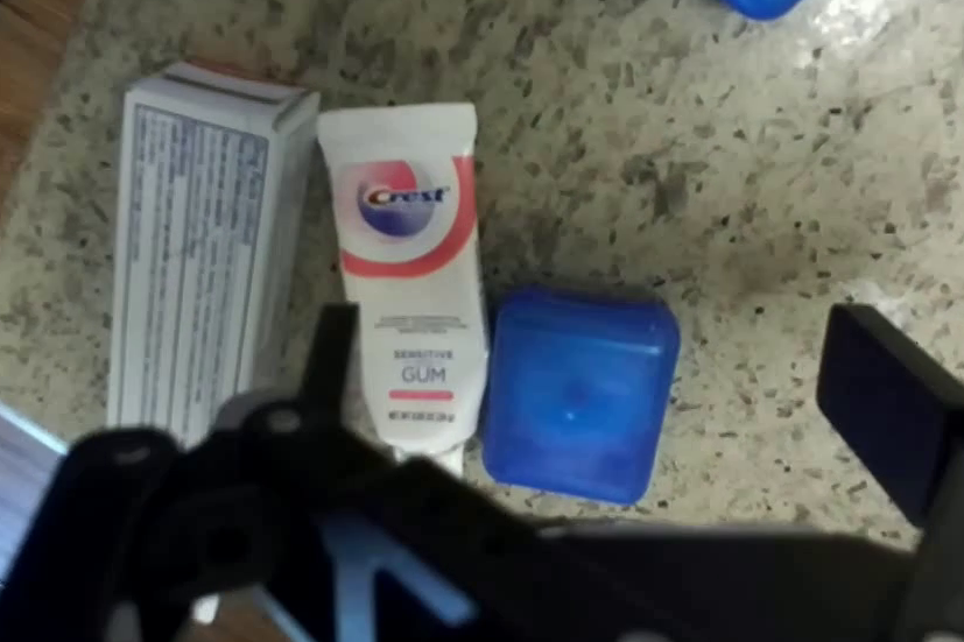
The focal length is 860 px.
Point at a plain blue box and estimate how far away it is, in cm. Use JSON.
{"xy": [584, 348], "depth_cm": 19.2}
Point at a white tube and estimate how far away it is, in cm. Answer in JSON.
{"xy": [398, 150], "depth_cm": 19.5}
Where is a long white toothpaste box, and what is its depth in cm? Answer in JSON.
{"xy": [220, 127], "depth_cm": 17.0}
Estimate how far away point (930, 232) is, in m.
0.183
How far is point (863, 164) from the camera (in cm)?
18.0
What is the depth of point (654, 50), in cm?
17.9
